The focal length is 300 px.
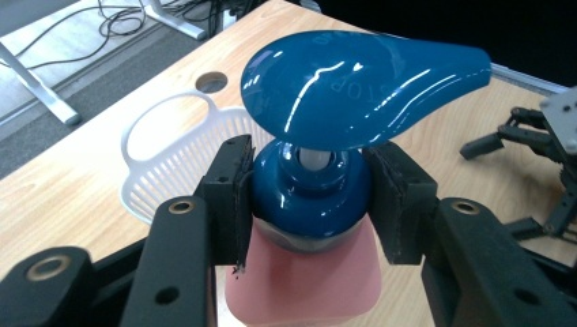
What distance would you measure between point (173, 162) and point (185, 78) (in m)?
0.232

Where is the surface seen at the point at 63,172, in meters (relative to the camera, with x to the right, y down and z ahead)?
(-0.282, 0.011, 0.367)

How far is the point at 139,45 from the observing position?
1623 mm

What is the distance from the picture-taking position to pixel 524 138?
11.58 inches

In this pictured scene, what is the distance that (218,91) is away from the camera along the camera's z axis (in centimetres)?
43.6

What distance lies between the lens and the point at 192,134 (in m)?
0.270

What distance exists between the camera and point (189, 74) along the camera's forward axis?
1.515 ft

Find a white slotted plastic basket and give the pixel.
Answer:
(181, 160)

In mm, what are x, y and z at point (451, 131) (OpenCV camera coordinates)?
(206, -41, 373)

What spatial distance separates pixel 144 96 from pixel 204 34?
1370mm

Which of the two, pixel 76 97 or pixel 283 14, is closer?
pixel 283 14

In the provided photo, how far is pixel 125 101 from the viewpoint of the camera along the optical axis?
435 millimetres

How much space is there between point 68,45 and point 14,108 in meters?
0.496

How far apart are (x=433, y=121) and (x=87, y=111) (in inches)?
58.94

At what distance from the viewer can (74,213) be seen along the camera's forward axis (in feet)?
1.095

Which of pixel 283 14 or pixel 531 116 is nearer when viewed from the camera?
pixel 531 116

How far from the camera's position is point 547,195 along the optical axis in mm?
318

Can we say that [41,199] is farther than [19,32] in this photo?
No
